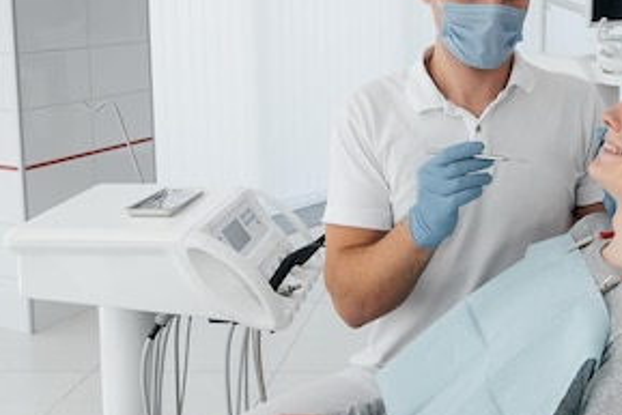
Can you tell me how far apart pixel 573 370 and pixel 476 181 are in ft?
1.18

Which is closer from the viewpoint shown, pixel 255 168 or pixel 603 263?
pixel 603 263

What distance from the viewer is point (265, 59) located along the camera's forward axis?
4681 millimetres

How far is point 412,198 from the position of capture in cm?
157

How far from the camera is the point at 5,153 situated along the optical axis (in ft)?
10.6

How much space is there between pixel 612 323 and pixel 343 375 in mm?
592

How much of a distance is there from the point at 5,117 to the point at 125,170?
0.56m

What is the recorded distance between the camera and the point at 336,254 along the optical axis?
1.58 meters

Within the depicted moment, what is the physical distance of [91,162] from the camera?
11.4 ft

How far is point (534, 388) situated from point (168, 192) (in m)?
0.86

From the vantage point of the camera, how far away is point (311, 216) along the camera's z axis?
196 inches

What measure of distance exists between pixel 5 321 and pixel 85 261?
1991mm

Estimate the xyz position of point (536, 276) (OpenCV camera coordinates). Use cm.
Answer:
(32, 10, 132)

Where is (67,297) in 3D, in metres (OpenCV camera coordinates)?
(-0.40, 0.15, 1.63)

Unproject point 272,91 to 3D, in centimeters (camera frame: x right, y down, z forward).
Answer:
(-19, -59, 476)

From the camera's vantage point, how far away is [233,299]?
1535mm

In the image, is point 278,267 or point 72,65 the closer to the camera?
point 278,267

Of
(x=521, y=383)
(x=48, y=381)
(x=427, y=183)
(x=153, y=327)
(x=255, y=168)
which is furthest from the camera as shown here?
(x=255, y=168)

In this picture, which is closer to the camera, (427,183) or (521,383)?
(521,383)

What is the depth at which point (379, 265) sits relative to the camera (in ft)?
4.91

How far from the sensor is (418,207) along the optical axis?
1411mm

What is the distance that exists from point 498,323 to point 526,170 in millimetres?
389

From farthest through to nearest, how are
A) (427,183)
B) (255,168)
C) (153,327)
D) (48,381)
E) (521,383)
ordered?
(255,168) → (48,381) → (153,327) → (427,183) → (521,383)
